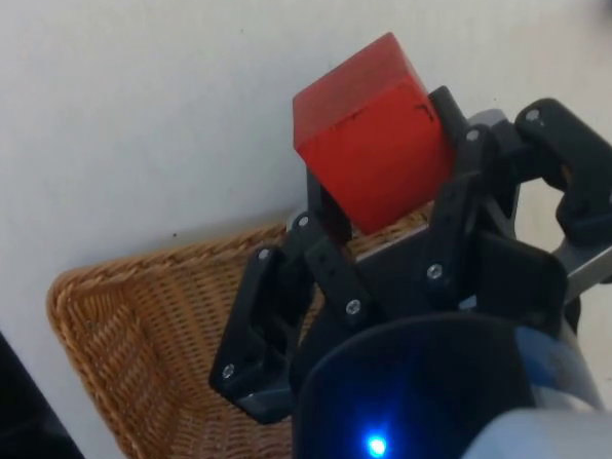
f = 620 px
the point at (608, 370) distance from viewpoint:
46.5 cm
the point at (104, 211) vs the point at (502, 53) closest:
the point at (502, 53)
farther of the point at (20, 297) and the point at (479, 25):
the point at (20, 297)
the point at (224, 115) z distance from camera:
41.0 cm
